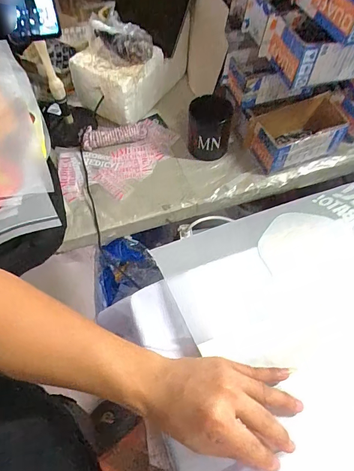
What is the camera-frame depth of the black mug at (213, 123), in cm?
69.5
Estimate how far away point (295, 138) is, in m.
0.64
